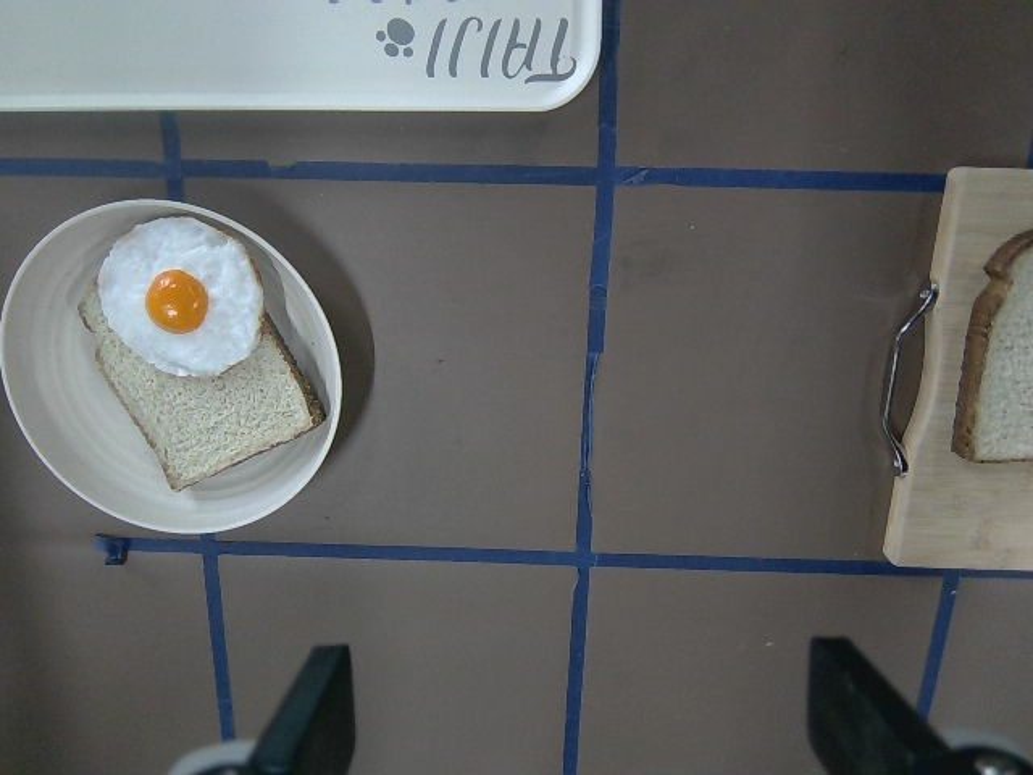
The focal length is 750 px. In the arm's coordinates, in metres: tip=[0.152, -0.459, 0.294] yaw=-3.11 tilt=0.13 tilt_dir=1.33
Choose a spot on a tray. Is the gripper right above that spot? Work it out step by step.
Tray: at (292, 49)
Where the gripper would land: (558, 375)
Error right in the image ≈ -0.143 m
Error up in the image ≈ 0.184 m
Image right, in the arm's axes = (cos(yaw), sin(yaw)) = (cos(-3.11), sin(-3.11)) = (-1.000, -0.032)
Image up, in the arm's axes = (-sin(yaw), cos(yaw)) = (0.032, -1.000)
Move = error right × image right + error up × image up = -0.143 × (-1.000, -0.032) + 0.184 × (0.032, -1.000) = (0.149, -0.179) m
New position = tip + move = (0.152, -0.459) + (0.149, -0.179) = (0.301, -0.638) m
Distance to move = √(0.149² + (-0.179)²) = 0.233 m
Lined up (within 0.02 m)? 0.233 ≥ 0.02, so no
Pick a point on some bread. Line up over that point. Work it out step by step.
Bread: at (1001, 349)
Where the gripper would land: (558, 375)
Error right in the image ≈ 0.247 m
Error up in the image ≈ 0.019 m
Image right, in the arm's axes = (cos(yaw), sin(yaw)) = (cos(-3.11), sin(-3.11)) = (-1.000, -0.032)
Image up, in the arm's axes = (-sin(yaw), cos(yaw)) = (0.032, -1.000)
Move = error right × image right + error up × image up = 0.247 × (-1.000, -0.032) + 0.019 × (0.032, -1.000) = (-0.246, -0.027) m
New position = tip + move = (0.152, -0.459) + (-0.246, -0.027) = (-0.094, -0.486) m
Distance to move = √((-0.246)² + (-0.027)²) = 0.247 m
Lined up before the move (within 0.02 m)? 0.247 ≥ 0.02, so no
